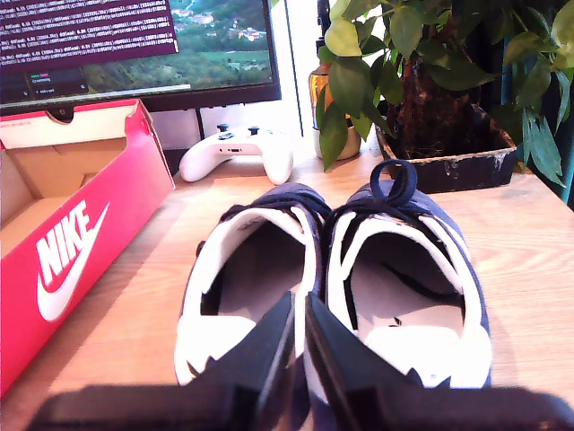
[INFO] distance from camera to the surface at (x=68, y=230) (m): 0.326
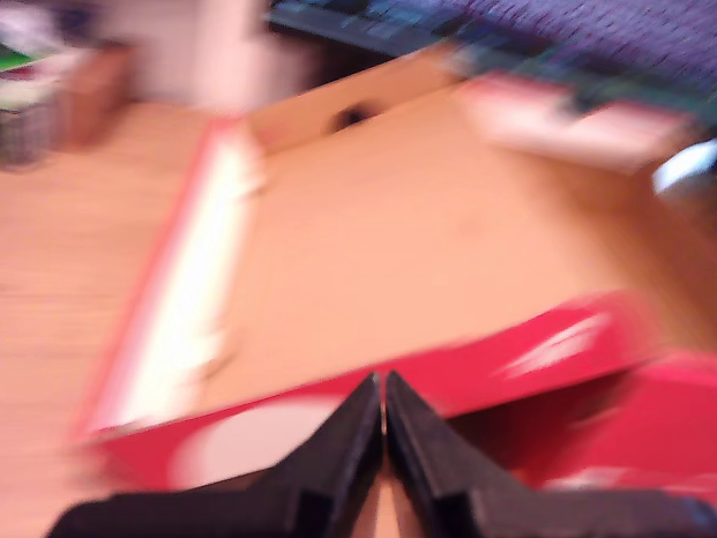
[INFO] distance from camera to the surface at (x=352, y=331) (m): 0.268
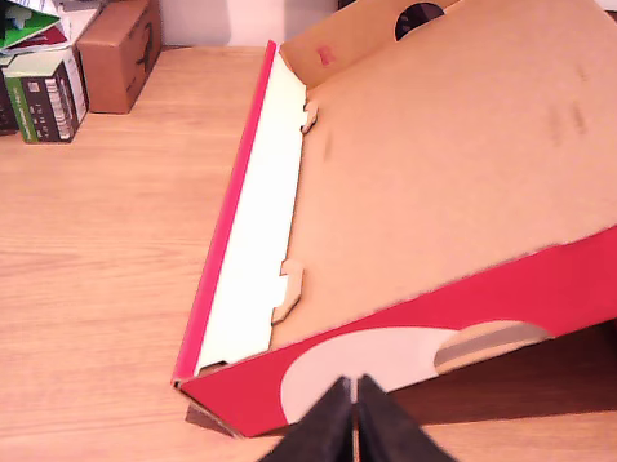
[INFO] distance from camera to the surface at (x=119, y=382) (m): 0.265
